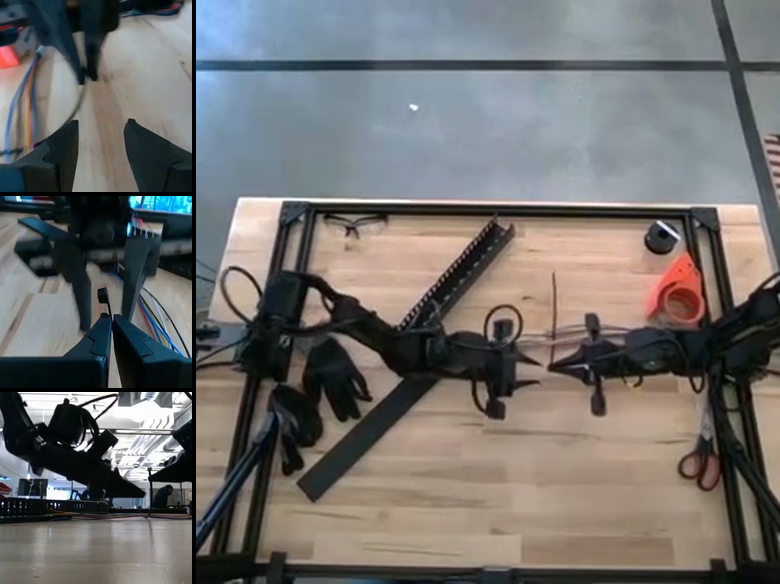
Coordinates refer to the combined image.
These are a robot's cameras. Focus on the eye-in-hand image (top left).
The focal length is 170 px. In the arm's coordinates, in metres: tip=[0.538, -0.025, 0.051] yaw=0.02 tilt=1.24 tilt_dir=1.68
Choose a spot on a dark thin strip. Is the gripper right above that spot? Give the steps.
Dark thin strip: at (72, 115)
Going straight down, the gripper lands at: (115, 170)
Gap right in the image: about -0.040 m
Gap up in the image: about 0.071 m
Image right, in the arm's axes = (cos(yaw), sin(yaw)) = (cos(0.02), sin(0.02)) = (1.000, 0.020)
Image up, in the arm's axes = (-sin(yaw), cos(yaw)) = (-0.020, 1.000)
Move = gap right * image right + gap up * image up = -0.040 * (1.000, 0.020) + 0.071 * (-0.020, 1.000) = (-0.041, 0.070) m
Goal = tip + move = (0.538, -0.025) + (-0.041, 0.070) = (0.497, 0.045) m
Length of the move = sqrt((-0.041)^2 + 0.070^2) = 0.081 m
Lined up (within 0.02 m)? 0.081 >= 0.02, so no
